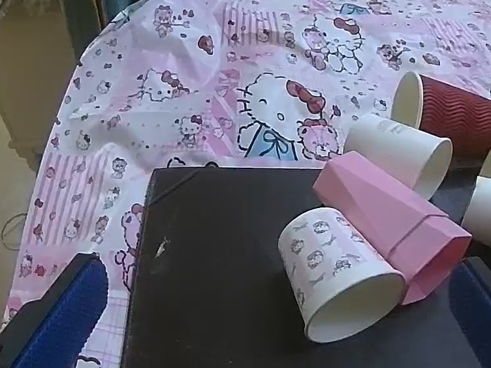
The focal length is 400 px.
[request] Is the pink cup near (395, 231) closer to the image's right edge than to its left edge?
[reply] yes
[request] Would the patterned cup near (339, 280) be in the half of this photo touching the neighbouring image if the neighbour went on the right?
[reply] yes
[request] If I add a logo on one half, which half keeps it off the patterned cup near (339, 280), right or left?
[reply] left
